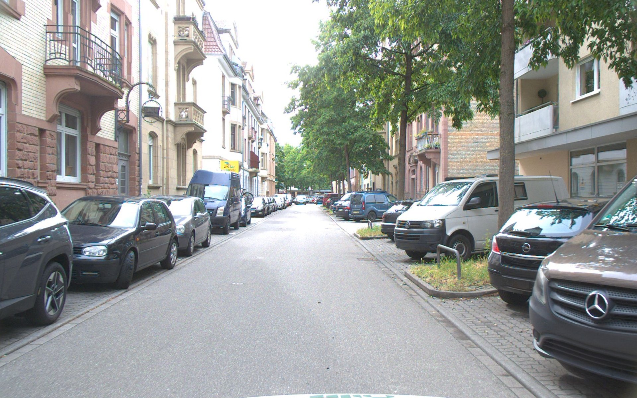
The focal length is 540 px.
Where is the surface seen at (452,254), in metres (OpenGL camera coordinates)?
(2.71, -1.19, -11.29)

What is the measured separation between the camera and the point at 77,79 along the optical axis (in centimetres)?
1327

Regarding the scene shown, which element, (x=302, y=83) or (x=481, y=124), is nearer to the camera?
(x=302, y=83)

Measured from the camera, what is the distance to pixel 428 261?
1284 centimetres

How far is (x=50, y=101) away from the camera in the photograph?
13113 millimetres

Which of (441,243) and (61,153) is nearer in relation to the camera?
(441,243)

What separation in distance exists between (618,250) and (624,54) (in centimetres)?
768

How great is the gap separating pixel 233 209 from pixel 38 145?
10.9 meters

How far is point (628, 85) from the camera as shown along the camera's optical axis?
9.67 m

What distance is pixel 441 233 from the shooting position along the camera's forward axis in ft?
39.9

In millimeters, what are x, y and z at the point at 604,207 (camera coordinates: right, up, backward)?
(2784, -114, -5314)

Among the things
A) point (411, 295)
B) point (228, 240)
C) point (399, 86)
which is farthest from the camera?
point (399, 86)

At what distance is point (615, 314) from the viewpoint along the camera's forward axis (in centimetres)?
388

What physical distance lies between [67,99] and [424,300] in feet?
36.3

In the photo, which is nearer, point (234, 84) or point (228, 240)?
point (228, 240)

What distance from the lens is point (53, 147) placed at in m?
14.1

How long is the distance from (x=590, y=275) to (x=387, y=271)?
7.52 m

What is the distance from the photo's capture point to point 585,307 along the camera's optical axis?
4191mm

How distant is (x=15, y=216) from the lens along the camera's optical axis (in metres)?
5.80

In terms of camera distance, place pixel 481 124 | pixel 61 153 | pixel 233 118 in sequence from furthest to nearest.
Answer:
pixel 233 118 > pixel 481 124 > pixel 61 153

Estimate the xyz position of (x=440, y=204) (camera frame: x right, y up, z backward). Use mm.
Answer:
(2760, -204, -12671)

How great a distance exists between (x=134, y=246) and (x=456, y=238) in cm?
706

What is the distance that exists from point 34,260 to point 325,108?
1821 inches
